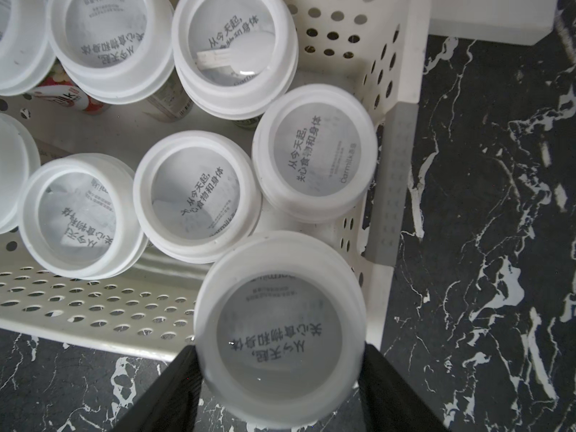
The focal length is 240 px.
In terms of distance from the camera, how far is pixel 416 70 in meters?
0.13

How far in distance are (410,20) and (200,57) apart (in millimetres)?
113

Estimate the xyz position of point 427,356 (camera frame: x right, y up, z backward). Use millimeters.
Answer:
(119, -113, -211)

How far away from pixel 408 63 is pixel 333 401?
149mm

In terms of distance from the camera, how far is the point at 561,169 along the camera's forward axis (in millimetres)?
208

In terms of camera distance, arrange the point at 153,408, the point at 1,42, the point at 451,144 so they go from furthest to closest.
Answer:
the point at 451,144 > the point at 1,42 > the point at 153,408

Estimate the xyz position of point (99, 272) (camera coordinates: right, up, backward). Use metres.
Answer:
(-0.110, -0.031, -0.137)

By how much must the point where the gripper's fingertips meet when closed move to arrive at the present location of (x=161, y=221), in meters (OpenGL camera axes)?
(-0.067, 0.049, -0.037)

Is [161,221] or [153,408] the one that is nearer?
[153,408]

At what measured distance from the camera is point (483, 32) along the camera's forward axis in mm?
201

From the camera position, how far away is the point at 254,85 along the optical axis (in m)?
0.13

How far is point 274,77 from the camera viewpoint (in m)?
0.14

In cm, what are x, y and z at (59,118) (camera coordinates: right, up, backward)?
(-20.2, 8.0, -20.7)

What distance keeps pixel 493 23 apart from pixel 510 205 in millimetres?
134

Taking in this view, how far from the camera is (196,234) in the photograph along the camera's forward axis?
13.5 centimetres

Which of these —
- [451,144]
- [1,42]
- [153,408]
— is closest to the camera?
[153,408]

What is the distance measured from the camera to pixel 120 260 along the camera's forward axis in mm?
139

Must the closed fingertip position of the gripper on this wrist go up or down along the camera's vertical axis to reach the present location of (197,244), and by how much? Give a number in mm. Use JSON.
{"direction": "up", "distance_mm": 37}

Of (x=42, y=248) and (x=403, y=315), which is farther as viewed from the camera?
(x=403, y=315)

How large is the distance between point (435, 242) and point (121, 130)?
0.29 meters

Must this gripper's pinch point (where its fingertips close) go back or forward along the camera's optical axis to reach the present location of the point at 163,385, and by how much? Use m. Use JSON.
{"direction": "back", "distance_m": 0.024}

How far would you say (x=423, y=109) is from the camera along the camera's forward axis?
0.687 feet

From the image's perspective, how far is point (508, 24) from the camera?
0.635 feet

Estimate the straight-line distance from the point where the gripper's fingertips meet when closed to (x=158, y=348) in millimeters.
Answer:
89

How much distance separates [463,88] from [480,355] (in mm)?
211

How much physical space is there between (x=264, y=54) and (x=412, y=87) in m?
0.08

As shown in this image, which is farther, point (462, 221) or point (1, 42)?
point (462, 221)
